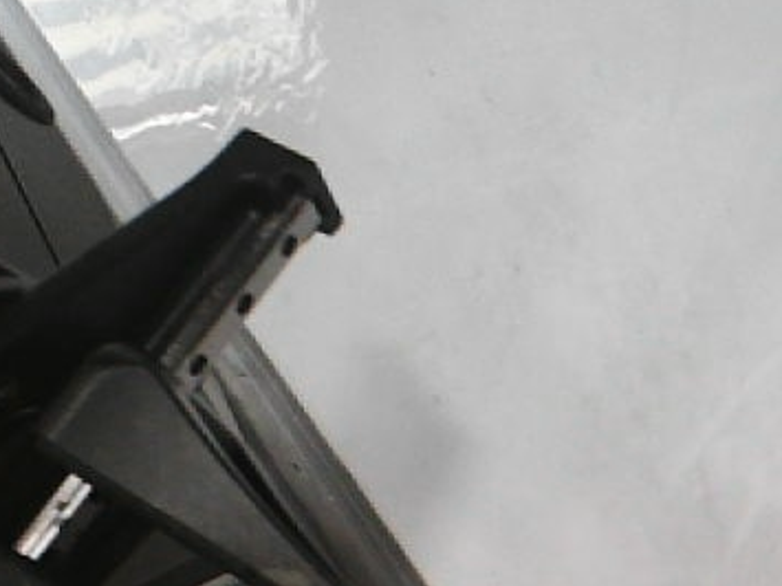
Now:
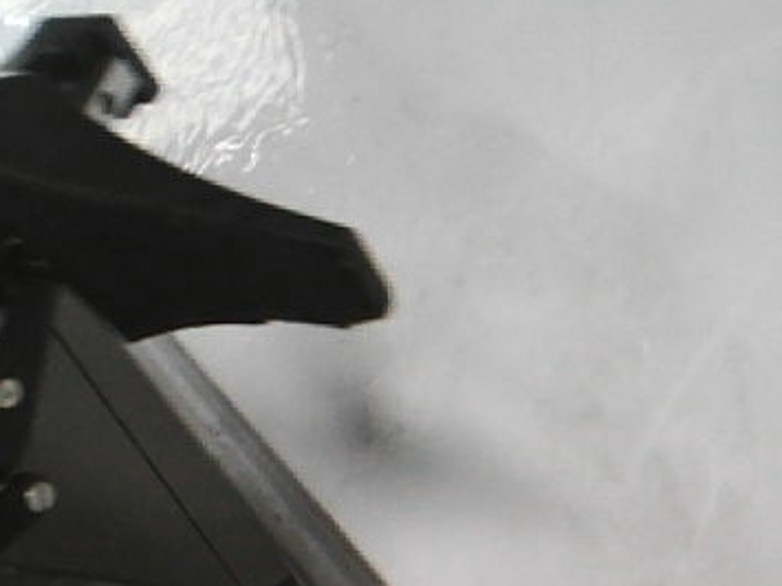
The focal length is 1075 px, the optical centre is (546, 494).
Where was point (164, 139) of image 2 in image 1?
[220, 74]
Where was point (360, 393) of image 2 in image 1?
[398, 359]
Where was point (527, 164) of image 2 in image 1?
[603, 163]
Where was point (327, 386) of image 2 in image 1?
[363, 348]
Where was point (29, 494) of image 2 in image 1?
moved
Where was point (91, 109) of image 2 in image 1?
moved
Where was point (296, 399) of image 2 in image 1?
[328, 357]
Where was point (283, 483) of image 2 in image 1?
[304, 437]
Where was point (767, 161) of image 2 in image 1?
out of view
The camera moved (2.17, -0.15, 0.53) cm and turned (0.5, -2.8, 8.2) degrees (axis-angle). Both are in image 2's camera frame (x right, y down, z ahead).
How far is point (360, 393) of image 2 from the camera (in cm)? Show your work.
In image 1: (398, 359)
Lens distortion: small
With the camera's turn undone = (398, 359) rotated by (-0.5, 2.8, -8.2) degrees = (434, 388)
Parallax in x = 434 - 360 = 74 px
Pixels from centre = 434 - 546 = -112 px
Depth = (focal length * move right - pixels from centre * move ahead) / parallax = (1075 * 2.17 - (-112) * 0.53) / 74 = (2332.75 - (-59.36)) / 74 = 2392.11 / 74 = 32.3 cm
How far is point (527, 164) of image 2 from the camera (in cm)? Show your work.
In image 1: (603, 163)
Lens distortion: small
With the camera's turn undone = (603, 163) rotated by (-0.5, 2.8, -8.2) degrees = (608, 164)
Parallax in x = 608 - 527 = 81 px
Pixels from centre = 608 - 546 = 62 px
Depth = (focal length * move right - pixels from centre * move ahead) / parallax = (1075 * 2.17 - 62 * 0.53) / 81 = (2332.75 - 32.86) / 81 = 2299.89 / 81 = 28.4 cm
